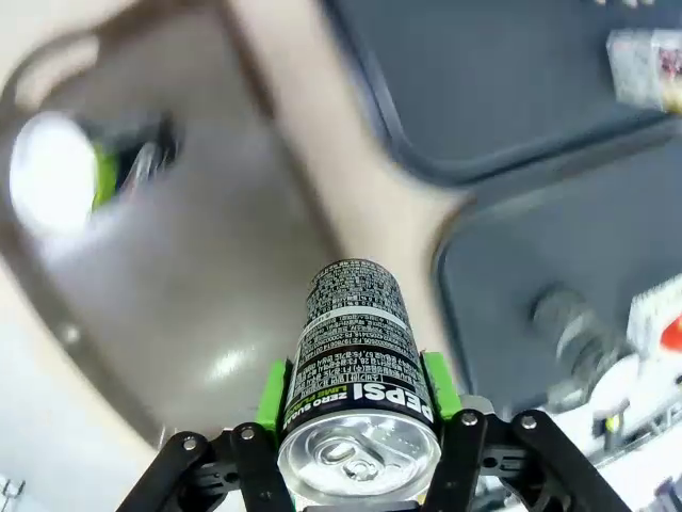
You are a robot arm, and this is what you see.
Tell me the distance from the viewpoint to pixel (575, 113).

24.0 centimeters

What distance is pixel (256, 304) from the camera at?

30.0 centimeters

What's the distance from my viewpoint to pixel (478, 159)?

25.6 centimeters

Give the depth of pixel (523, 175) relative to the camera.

26.2 centimeters

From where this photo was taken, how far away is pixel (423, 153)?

25.2 centimeters

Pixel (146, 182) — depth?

24.6 centimeters

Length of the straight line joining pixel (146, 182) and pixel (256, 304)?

12.7 centimeters

